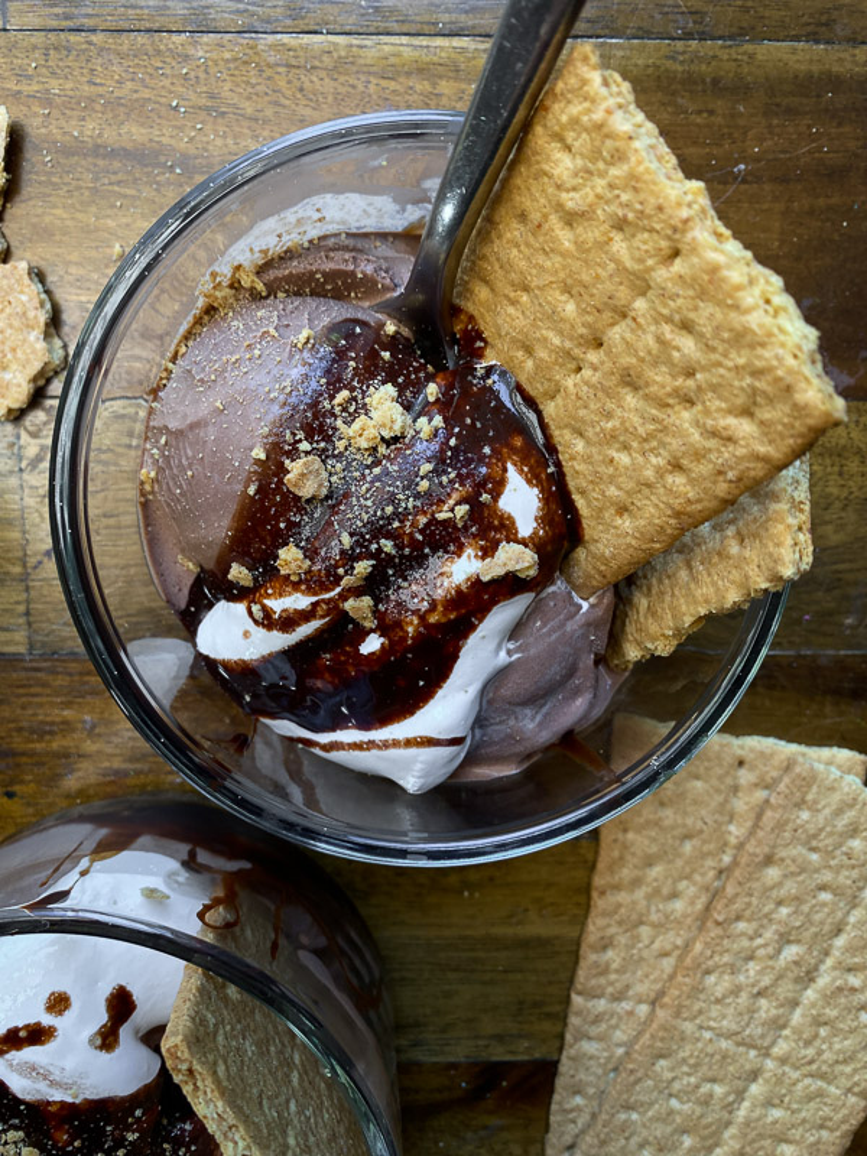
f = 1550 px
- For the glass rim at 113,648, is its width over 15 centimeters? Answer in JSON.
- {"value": false}
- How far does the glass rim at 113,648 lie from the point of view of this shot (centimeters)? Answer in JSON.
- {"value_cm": 23.6}
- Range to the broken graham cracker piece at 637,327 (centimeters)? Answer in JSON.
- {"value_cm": 19.7}
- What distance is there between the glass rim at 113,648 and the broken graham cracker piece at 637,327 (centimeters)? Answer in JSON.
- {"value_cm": 9.4}
